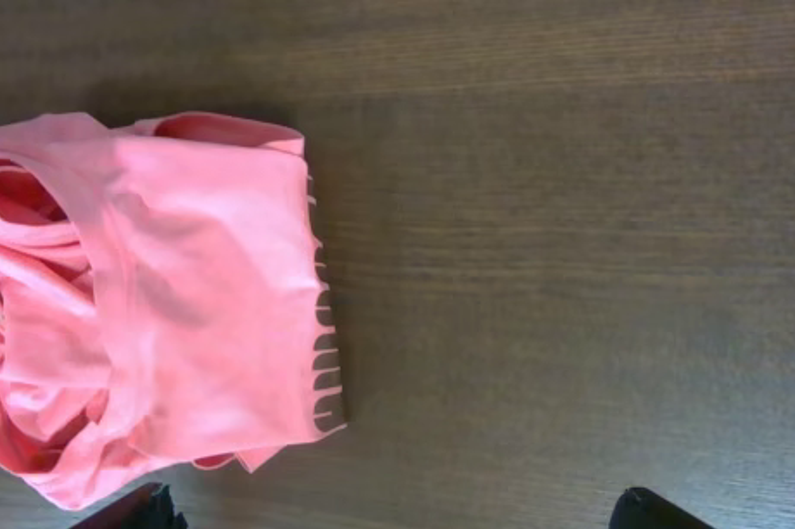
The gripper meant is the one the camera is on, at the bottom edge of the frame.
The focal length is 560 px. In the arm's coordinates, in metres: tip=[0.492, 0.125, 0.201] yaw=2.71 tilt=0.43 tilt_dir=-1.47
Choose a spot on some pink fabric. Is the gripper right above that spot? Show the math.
Pink fabric: at (123, 244)
Spot straight below the gripper: (484, 354)
Gap right in the picture ≈ -0.165 m
Gap up in the picture ≈ 0.054 m
Picture right, in the arm's axes = (cos(yaw), sin(yaw)) = (cos(2.71), sin(2.71)) = (-0.908, 0.418)
Picture up, in the arm's axes = (-sin(yaw), cos(yaw)) = (-0.418, -0.908)
Move = gap right × picture right + gap up × picture up = -0.165 × (-0.908, 0.418) + 0.054 × (-0.418, -0.908) = (0.127, -0.118) m
Target = tip + move = (0.492, 0.125) + (0.127, -0.118) = (0.619, 0.007) m
Length of the move = √(0.127² + (-0.118)²) = 0.173 m
Lined up (within 0.02 m)? 0.173 ≥ 0.02, so no
